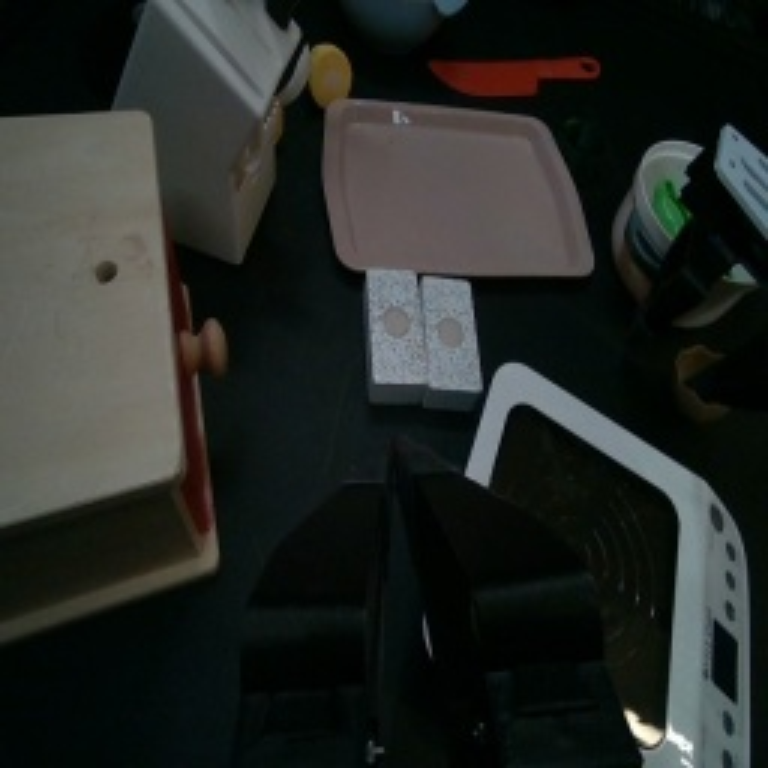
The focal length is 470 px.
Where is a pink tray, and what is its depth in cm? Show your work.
Pixel: (421, 187)
Edge pixels: (324, 182), (576, 198)
Size in pixels = √((576 − 324)² + (198 − 182)²) = 253 px
Real size ≈ 24.6 cm
Distance from the camera = focal length × real size ÷ size in pixels = 470 × 24.6 ÷ 253 = 45.7 cm
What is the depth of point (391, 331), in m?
0.341
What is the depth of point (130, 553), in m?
0.232
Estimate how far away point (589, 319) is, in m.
0.410
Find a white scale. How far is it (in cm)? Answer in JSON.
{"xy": [703, 718], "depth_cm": 25.1}
